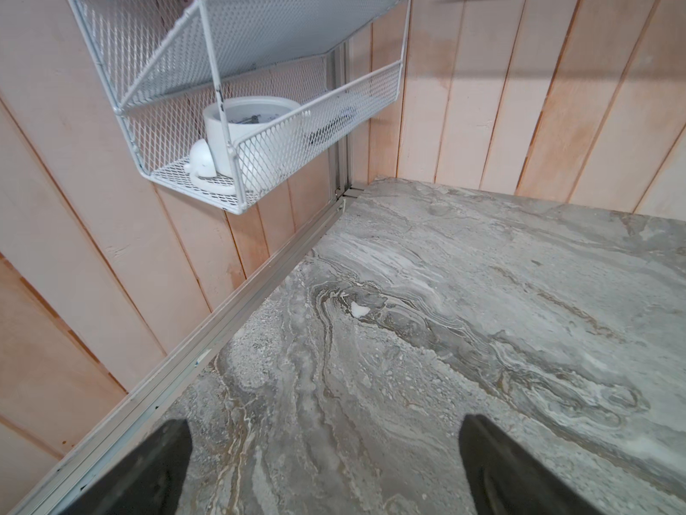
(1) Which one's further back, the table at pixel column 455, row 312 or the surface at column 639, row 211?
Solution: The surface at column 639, row 211.
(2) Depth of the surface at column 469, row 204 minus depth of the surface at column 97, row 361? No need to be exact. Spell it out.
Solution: Nineteen centimetres.
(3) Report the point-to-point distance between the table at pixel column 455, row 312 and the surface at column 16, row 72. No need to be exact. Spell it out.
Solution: Thirty-seven centimetres.
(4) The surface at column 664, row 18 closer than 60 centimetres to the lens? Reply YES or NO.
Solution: YES.
